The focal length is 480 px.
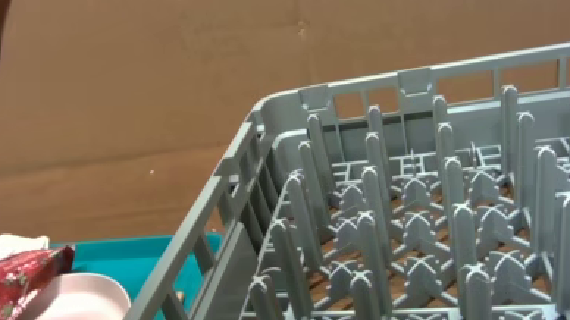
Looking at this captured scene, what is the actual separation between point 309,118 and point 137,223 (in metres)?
0.226

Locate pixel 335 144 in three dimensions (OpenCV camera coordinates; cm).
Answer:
(5.1, -1.5, 48.7)

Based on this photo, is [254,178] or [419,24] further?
[419,24]

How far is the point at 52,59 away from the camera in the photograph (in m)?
0.665

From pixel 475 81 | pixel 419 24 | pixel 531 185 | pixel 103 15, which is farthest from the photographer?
pixel 103 15

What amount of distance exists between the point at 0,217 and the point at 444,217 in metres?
0.572

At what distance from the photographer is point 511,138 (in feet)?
1.347

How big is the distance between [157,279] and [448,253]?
0.209m

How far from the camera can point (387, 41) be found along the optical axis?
1.864 ft

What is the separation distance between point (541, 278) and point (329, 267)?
0.144 meters

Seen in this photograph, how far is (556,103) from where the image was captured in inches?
16.57

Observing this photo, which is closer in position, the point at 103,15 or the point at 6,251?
the point at 6,251

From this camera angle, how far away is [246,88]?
62.9cm

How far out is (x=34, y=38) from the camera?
65.6 centimetres

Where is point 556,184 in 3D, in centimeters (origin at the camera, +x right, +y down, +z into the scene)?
(16.8, 1.5, 29.8)

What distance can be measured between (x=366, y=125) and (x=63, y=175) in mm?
486

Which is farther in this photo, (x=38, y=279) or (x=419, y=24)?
(x=419, y=24)

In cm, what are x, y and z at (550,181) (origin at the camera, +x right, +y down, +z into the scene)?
(16.3, 1.3, 29.7)

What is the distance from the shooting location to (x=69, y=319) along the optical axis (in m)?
0.385

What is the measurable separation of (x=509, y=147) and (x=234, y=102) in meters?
0.352

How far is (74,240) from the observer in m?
0.524

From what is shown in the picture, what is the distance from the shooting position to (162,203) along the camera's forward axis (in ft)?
1.822

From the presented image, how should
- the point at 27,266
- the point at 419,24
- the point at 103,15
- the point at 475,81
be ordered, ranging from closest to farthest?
the point at 27,266
the point at 475,81
the point at 419,24
the point at 103,15
